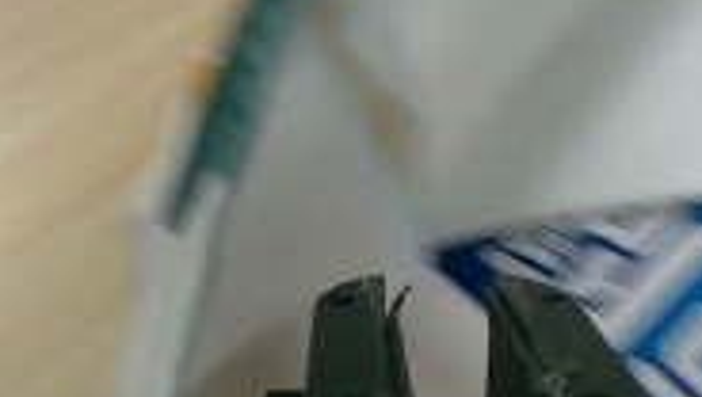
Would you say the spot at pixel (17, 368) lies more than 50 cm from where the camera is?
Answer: No.
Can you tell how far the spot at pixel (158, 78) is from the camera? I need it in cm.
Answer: 32.7
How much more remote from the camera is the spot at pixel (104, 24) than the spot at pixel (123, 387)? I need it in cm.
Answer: 9.9
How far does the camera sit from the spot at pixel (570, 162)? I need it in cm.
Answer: 17.9
